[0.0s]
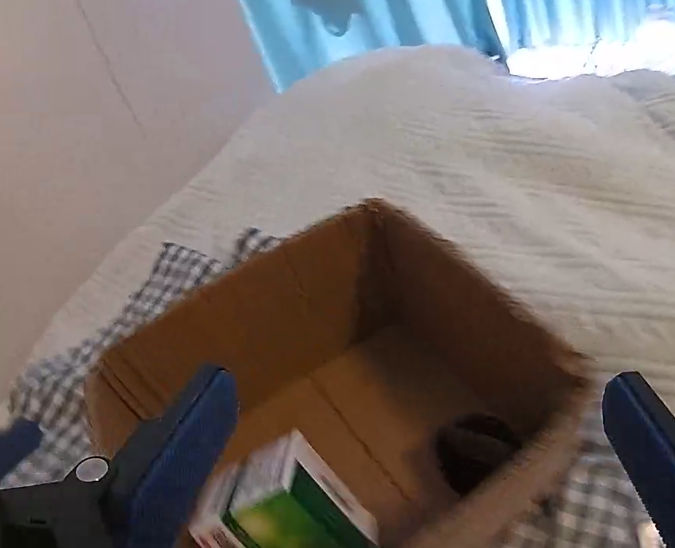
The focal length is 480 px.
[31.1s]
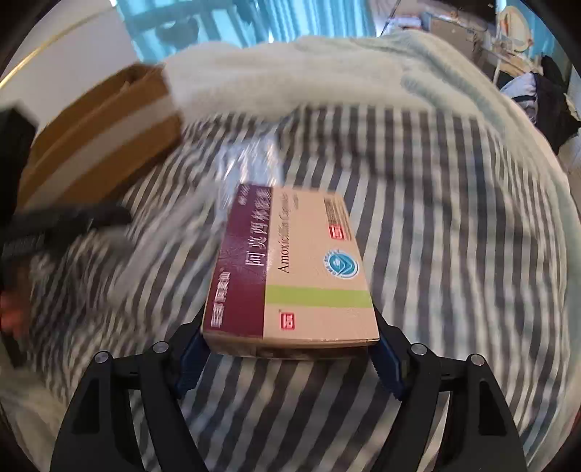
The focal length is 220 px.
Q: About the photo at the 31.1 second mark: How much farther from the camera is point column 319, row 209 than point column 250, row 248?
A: The gap is 2.8cm.
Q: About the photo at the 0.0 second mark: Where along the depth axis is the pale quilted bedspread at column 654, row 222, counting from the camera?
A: The pale quilted bedspread at column 654, row 222 sits about 39.4cm away.
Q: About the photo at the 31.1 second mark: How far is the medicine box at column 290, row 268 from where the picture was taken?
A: Depth: 10.9cm.
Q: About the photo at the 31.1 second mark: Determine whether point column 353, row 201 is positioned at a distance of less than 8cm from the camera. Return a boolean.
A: false
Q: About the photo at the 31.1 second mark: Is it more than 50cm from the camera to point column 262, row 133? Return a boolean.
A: false
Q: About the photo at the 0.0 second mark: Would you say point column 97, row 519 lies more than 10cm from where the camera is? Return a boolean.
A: false
